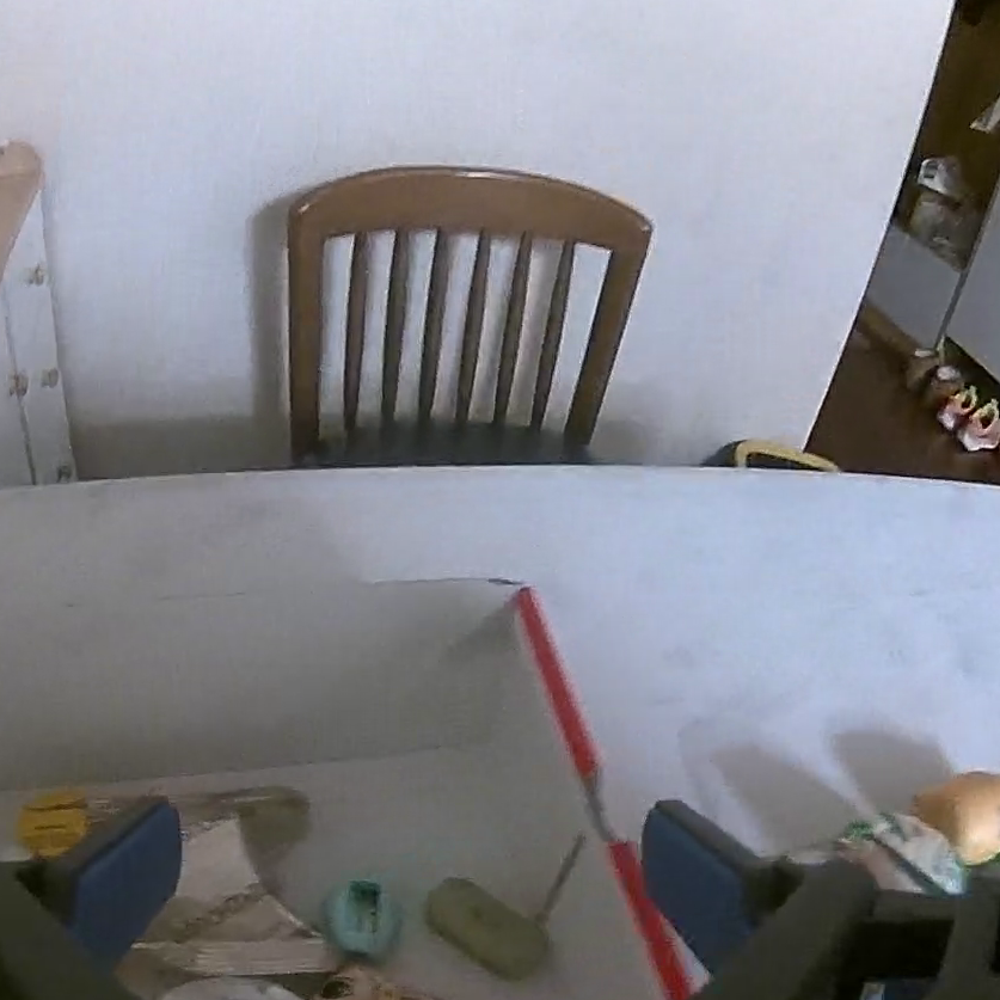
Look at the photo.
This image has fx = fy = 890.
### Would pulling the doll to the left bring it closer to the centre of the photo?
yes

### To fix the centring error on the doll, should the camera be rotated left or right?
right

